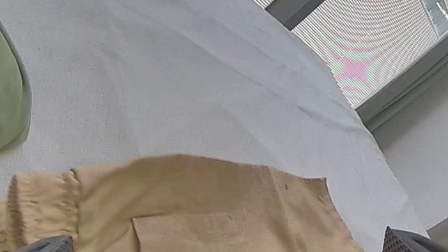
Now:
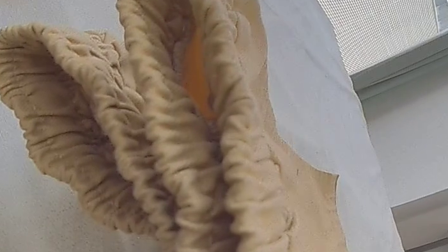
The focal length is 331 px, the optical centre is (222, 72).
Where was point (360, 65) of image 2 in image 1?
[366, 93]
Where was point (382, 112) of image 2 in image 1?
[400, 134]
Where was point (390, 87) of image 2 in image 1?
[402, 106]
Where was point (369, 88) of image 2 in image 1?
[380, 114]
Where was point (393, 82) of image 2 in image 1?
[404, 101]
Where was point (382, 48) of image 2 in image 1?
[382, 73]
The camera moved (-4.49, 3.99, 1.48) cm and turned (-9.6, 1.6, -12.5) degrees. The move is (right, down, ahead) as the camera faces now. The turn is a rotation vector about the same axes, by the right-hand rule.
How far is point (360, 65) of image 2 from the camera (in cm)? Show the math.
Match in image 1: (366, 93)
Lens distortion: too large to triangulate
Depth by eye ≈ 204.1 cm
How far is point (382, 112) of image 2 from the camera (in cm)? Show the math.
Match in image 1: (400, 134)
Lens distortion: too large to triangulate
Depth by eye ≈ 202.6 cm
